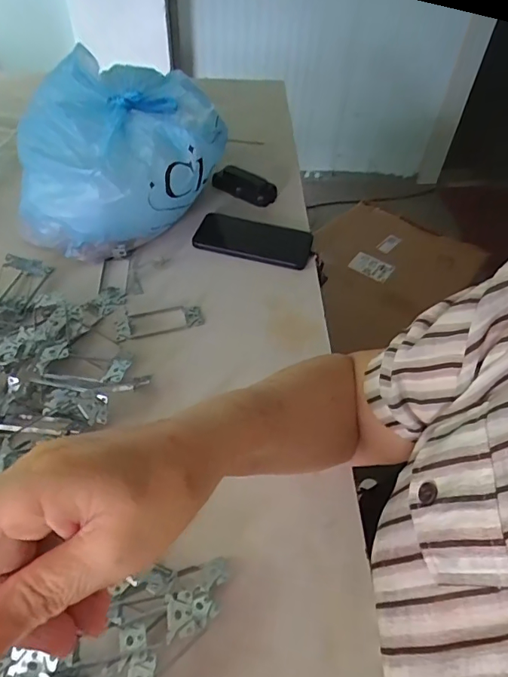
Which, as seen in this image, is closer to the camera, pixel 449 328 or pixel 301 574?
pixel 449 328

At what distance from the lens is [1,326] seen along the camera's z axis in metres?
0.539

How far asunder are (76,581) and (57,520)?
1.04 inches

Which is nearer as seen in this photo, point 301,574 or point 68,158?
point 301,574

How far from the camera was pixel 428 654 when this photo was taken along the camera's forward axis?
0.845ft

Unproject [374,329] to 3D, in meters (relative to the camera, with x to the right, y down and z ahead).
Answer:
(0.337, -0.026, 1.301)

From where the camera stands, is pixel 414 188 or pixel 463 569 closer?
pixel 463 569

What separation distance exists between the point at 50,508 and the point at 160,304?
417 mm

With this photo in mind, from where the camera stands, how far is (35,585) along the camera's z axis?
19.4 cm

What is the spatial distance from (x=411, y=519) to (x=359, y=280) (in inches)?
37.99

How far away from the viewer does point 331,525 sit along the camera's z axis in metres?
0.421

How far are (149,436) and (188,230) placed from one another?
531 millimetres

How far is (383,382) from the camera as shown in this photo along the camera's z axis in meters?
0.350

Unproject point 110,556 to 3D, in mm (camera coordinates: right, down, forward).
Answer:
(-62, 94, 199)

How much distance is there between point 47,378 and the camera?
484mm

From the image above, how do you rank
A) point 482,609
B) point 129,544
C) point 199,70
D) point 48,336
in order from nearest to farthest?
point 129,544
point 482,609
point 48,336
point 199,70

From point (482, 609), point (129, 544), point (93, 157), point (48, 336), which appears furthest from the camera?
point (93, 157)

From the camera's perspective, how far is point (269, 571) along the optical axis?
0.397 meters

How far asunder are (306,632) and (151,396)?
27.2cm

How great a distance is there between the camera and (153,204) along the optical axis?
0.593 metres

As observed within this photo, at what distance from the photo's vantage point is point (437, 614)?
26.1cm

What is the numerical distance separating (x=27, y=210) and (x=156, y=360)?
28.6 cm

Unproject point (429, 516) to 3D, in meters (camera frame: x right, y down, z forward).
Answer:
(0.105, 0.106, 0.276)
